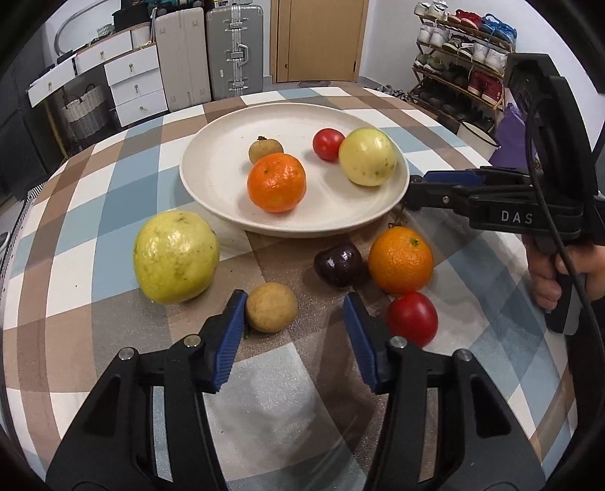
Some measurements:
Of the surface at column 311, row 259 and the surface at column 435, row 113, the one in front from the camera's view is the surface at column 311, row 259.
Between the surface at column 337, row 134 and the surface at column 475, row 128, the more distant from the lens is the surface at column 475, row 128.
From the viewpoint of this photo, the surface at column 397, row 215 is 179 mm away.
